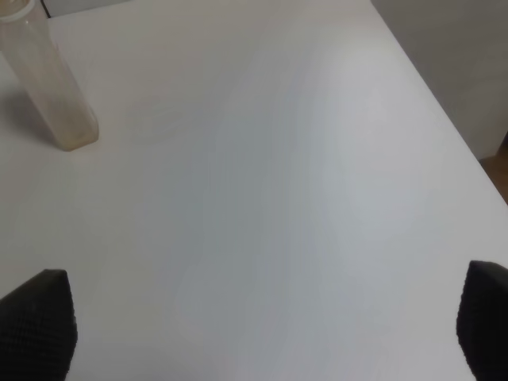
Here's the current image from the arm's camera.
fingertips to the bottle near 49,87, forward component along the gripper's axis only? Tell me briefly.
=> About 0.337 meters.
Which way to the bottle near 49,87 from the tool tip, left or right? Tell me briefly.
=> The bottle near 49,87? left.
